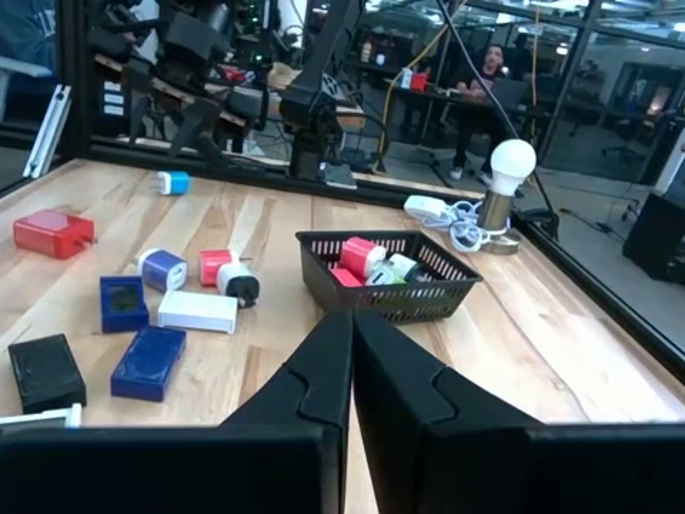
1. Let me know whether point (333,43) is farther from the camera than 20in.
yep
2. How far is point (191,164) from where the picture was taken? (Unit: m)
roughly 0.732m
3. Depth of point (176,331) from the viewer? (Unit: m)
roughly 0.344m
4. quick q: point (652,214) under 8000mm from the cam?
yep
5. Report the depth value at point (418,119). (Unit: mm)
roughly 4206mm
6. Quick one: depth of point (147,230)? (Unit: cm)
roughly 52.4cm
